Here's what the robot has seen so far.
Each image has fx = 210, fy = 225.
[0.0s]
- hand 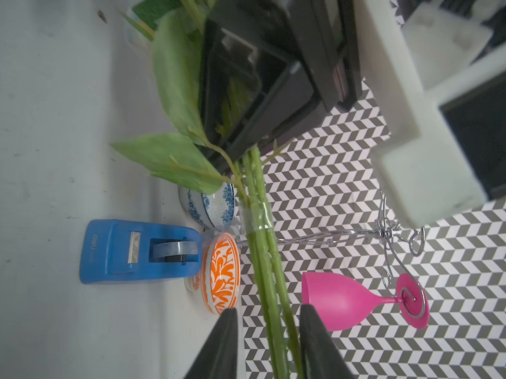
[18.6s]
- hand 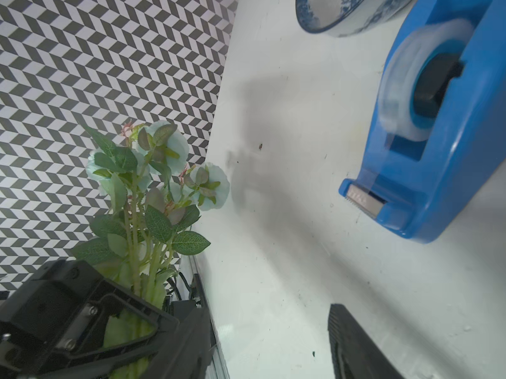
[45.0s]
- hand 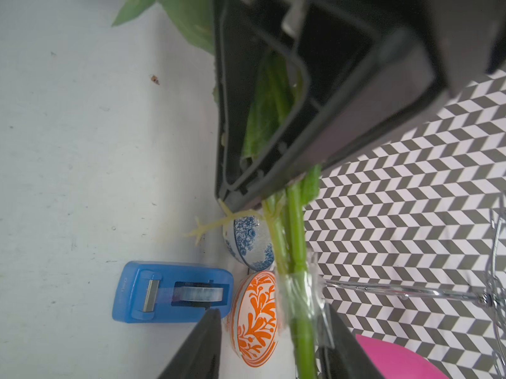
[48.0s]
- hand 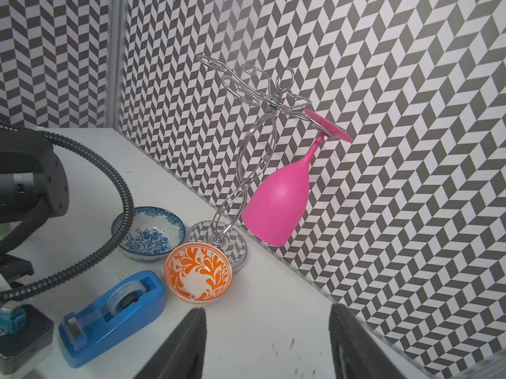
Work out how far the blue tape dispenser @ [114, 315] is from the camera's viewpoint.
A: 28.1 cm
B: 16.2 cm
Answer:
A: 28.1 cm
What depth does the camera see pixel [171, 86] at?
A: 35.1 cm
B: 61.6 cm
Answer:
B: 61.6 cm
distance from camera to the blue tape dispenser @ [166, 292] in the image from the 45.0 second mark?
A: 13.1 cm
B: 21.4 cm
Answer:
B: 21.4 cm
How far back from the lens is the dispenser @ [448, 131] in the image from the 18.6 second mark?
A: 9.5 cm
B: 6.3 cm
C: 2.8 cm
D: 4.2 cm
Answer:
A: 9.5 cm
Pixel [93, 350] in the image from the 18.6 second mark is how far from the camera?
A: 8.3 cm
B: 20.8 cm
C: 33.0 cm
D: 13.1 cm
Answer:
D: 13.1 cm
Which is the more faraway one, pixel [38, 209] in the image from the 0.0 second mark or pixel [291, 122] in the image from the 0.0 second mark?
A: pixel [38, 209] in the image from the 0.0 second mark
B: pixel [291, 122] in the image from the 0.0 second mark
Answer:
A: pixel [38, 209] in the image from the 0.0 second mark
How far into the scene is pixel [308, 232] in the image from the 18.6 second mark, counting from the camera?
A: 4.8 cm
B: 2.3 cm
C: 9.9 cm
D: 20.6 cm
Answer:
D: 20.6 cm
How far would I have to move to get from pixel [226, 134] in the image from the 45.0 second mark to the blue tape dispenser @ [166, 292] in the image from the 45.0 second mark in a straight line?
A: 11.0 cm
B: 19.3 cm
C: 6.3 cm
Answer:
B: 19.3 cm
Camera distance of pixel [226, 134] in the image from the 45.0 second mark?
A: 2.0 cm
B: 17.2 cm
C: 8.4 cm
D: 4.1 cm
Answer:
C: 8.4 cm
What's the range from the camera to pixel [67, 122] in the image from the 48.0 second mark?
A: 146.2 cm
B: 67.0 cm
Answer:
B: 67.0 cm
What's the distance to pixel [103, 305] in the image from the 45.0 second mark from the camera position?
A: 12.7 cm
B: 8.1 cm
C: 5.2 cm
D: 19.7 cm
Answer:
D: 19.7 cm
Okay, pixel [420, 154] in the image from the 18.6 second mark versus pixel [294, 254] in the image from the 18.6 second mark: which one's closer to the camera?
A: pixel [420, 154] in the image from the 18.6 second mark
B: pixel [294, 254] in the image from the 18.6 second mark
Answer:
A: pixel [420, 154] in the image from the 18.6 second mark
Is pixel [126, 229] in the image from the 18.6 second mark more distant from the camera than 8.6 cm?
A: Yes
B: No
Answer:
A: Yes
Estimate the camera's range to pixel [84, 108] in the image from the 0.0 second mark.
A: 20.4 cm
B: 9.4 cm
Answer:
A: 20.4 cm
